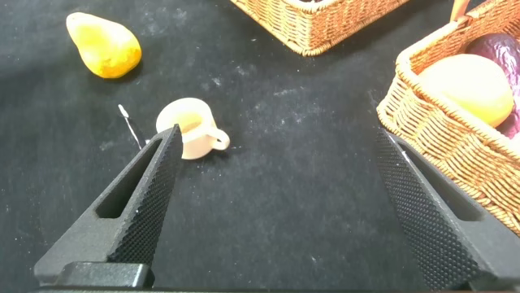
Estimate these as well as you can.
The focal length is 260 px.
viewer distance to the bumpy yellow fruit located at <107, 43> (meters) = 0.325
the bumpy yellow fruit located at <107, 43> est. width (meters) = 0.065
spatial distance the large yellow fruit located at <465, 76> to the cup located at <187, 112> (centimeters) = 24.5
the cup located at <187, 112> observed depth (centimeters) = 27.2
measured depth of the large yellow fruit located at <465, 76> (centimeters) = 20.4
